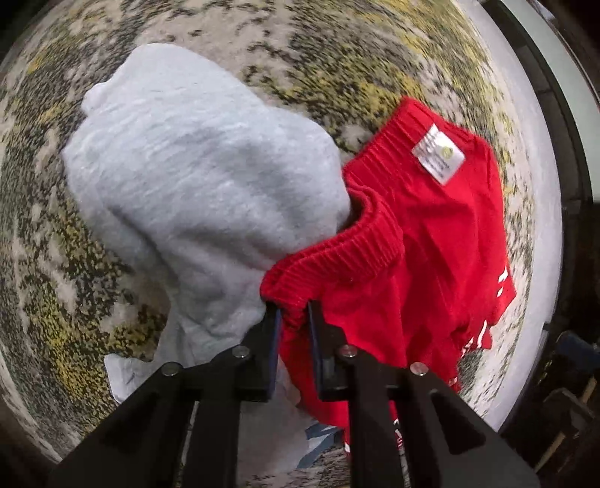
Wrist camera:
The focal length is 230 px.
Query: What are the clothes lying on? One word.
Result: Rug
Query: Who's closer to the camera, the red shorts near (424, 240) or the grey garment near (195, 169)? Tell me briefly.
Result: The grey garment is closer to the camera.
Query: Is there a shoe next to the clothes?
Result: No, there's no shoe there.
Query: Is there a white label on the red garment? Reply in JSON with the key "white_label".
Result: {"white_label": true}
Query: For this photo, is pixel (275, 101) or pixel (186, 378) closer to the camera? Tell me briefly.
Result: Looks like pixel (186, 378).
Query: Work out how far pixel (154, 309) is from the grey garment near (195, 169). Tell me briefly.
Result: Just about 0.093 m.
